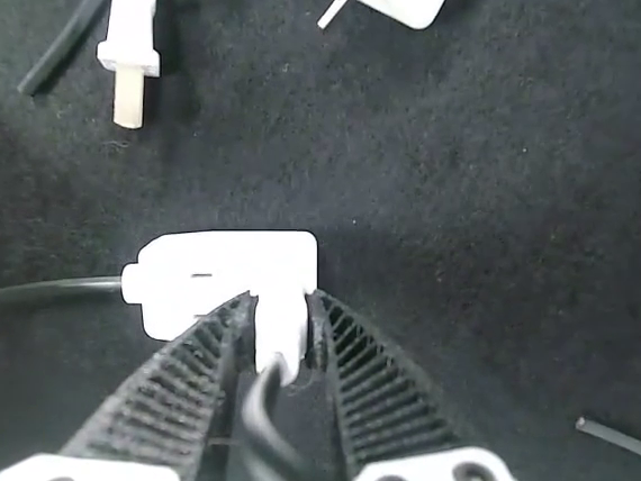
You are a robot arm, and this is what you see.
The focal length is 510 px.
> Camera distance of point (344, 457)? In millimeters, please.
82mm.
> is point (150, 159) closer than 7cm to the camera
No.
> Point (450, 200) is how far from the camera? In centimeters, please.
14.4cm.
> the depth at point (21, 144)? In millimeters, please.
152mm.
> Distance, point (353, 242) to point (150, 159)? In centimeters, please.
6.4cm.
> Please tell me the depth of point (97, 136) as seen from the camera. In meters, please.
0.149m.
